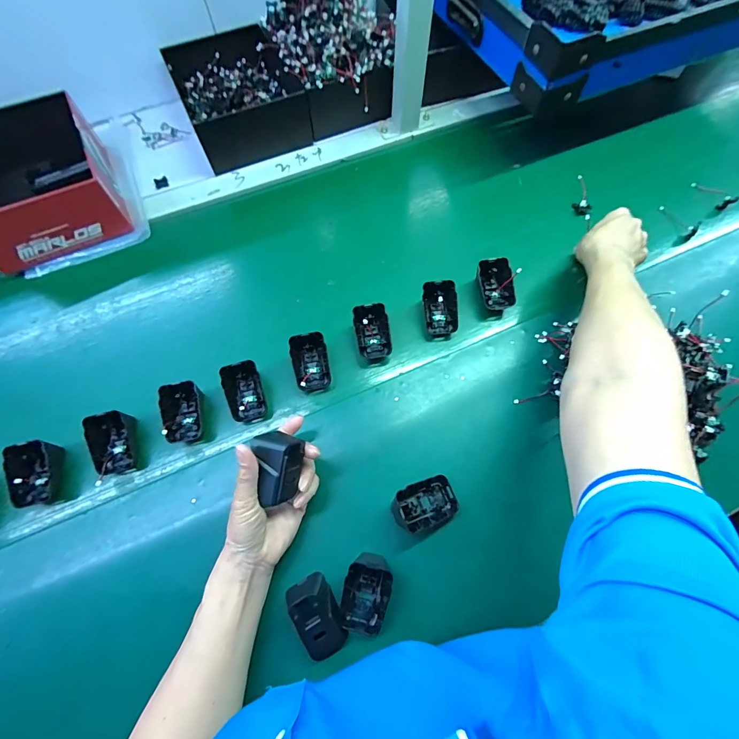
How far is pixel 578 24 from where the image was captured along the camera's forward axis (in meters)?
0.591

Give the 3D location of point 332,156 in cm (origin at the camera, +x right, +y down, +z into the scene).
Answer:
(-6.4, -37.2, 62.7)

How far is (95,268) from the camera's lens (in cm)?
55.3

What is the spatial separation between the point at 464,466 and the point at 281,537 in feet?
0.716

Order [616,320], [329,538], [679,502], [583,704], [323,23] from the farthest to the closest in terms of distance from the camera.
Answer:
[323,23]
[329,538]
[616,320]
[679,502]
[583,704]

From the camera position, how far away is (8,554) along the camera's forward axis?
0.399m

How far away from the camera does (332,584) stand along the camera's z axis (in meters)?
0.382

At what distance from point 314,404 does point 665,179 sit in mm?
689

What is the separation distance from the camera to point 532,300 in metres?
0.509

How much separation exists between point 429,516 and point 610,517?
8.49 inches

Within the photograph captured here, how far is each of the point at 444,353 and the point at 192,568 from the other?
39.4 centimetres

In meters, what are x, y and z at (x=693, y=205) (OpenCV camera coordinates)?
(0.519, -0.263, 0.575)

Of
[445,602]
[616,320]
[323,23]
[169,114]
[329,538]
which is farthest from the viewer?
[169,114]

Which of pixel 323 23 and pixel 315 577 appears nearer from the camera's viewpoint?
pixel 315 577

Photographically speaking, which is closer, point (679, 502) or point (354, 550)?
point (679, 502)

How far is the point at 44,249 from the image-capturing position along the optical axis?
513mm

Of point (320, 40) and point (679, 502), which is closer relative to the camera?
point (679, 502)

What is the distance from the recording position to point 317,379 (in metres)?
0.455

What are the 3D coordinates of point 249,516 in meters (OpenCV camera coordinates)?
(-0.110, 0.135, 0.330)

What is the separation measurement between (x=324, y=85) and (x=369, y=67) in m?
0.084

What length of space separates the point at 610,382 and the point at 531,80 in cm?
49.0

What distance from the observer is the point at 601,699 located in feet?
0.493

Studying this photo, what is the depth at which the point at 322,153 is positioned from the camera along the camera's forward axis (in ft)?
2.057
